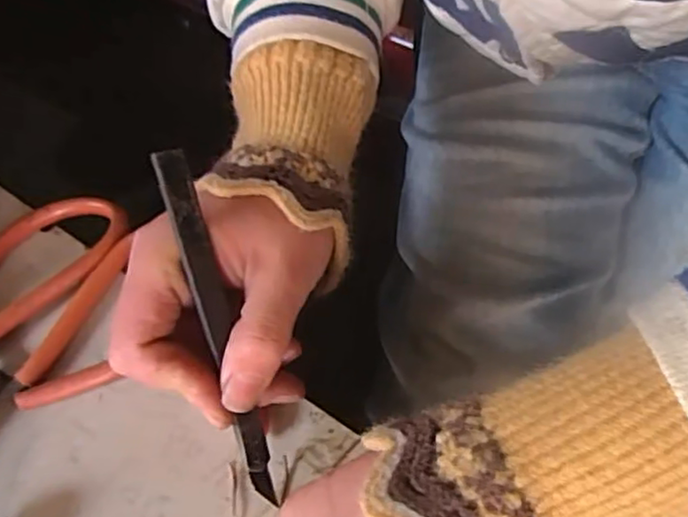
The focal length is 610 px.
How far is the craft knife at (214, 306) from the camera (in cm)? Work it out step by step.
Edges: (165, 150), (277, 503)
True size across the line of sight: about 14.2 cm
Size in the image = sqrt((277 - 165)^2 + (503 - 150)^2) = 370 px
Depth = focal length * true size / size in the image = 610 * 14.2 / 370 = 23.4 cm
